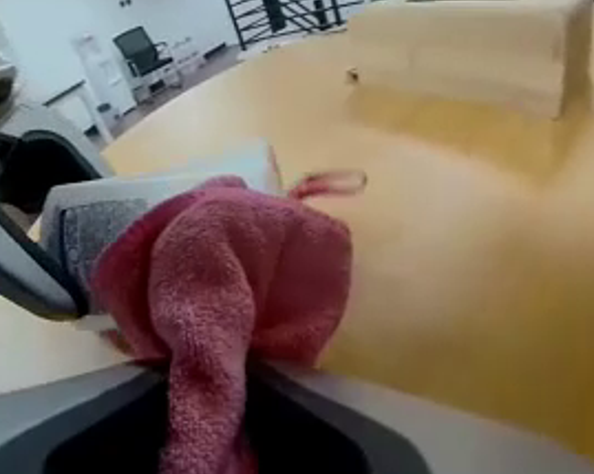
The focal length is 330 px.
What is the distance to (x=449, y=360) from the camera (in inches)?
5.60

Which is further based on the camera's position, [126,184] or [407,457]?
[126,184]

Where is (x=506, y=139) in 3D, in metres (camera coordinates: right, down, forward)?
(0.161, -0.068, 0.236)

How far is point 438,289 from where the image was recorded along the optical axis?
16.9 centimetres

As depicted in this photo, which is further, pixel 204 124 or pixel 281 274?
pixel 204 124

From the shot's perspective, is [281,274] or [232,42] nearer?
[281,274]

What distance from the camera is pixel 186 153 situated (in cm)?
36.4

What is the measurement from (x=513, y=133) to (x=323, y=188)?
0.508 ft

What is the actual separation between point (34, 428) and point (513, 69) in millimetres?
349

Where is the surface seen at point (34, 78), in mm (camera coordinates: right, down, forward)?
(-2941, -1802, 2774)

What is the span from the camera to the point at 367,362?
15.1cm

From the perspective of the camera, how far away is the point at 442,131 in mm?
265

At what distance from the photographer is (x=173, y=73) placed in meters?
4.03

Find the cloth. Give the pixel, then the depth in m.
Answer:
[235,272], 0.100 m

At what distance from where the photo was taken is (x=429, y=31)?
0.925ft

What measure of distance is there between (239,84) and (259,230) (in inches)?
19.25

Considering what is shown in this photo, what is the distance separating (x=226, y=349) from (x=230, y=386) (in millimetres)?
10

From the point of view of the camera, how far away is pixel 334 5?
10.530ft
